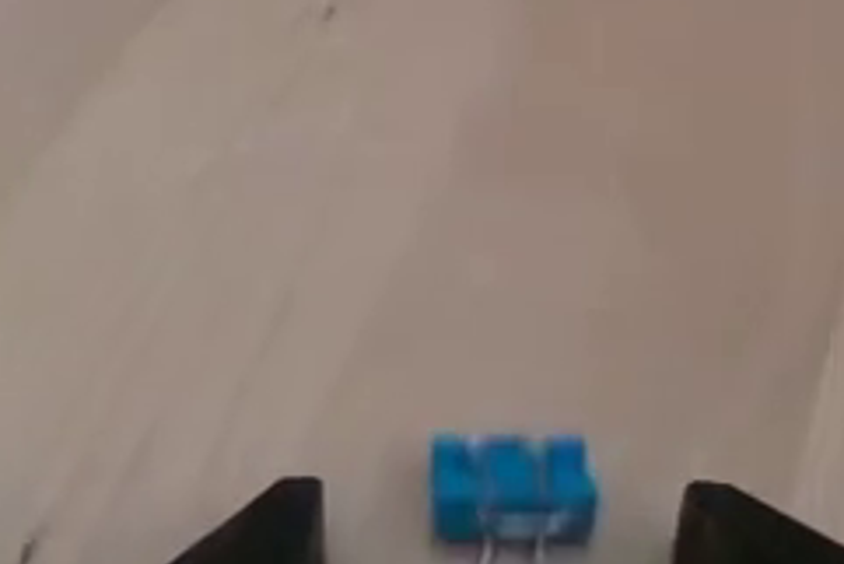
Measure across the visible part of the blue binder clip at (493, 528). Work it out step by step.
Actual span ≈ 1.5 cm
Endpoints: (436, 528), (593, 528)
Span in pixels = 593 - 436 = 157 px
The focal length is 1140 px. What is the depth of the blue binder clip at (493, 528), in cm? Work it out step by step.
Depth = focal length · actual span / span in pixels = 1140 · 1.5 / 157 = 10.9 cm
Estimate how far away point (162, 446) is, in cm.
11.6
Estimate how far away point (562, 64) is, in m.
0.14
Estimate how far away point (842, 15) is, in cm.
15.0
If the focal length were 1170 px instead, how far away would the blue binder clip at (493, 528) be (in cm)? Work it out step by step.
Depth = focal length · actual span / span in pixels = 1170 · 1.5 / 157 = 11.2 cm
